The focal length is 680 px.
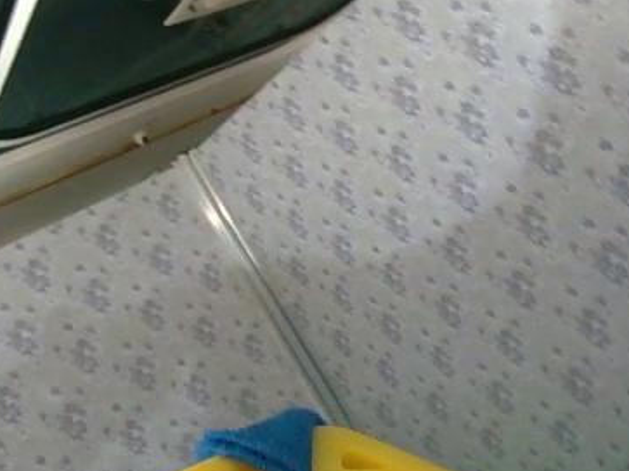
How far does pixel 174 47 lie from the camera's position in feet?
14.674

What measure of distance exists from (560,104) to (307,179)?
38.0cm

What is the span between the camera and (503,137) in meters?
0.716

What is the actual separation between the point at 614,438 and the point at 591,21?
1.552 ft

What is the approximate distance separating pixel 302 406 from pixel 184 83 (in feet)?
12.417

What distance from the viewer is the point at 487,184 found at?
2.468ft

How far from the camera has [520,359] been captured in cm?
83.2

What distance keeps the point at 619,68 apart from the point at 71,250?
2.400ft

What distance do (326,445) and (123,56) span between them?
14.428 feet

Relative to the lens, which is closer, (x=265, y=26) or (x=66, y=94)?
(x=66, y=94)

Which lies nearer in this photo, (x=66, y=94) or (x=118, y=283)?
(x=118, y=283)

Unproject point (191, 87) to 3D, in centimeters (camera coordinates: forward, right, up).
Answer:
(467.5, -86.1, 103.8)

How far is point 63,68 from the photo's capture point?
383.2 cm

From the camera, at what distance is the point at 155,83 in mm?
4367

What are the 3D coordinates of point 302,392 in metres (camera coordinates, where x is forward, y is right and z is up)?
(1.103, -0.020, -0.252)

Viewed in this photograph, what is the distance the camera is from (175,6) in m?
3.774

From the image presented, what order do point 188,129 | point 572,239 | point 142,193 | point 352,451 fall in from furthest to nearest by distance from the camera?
point 188,129 → point 142,193 → point 572,239 → point 352,451

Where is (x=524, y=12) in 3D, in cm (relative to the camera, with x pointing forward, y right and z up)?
(64.1, 20.0, 21.3)

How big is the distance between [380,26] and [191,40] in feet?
13.268

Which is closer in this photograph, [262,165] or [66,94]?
[262,165]

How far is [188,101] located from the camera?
4.979m

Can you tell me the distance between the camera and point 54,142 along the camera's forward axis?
4226 mm

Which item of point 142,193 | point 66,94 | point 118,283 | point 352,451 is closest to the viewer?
point 352,451
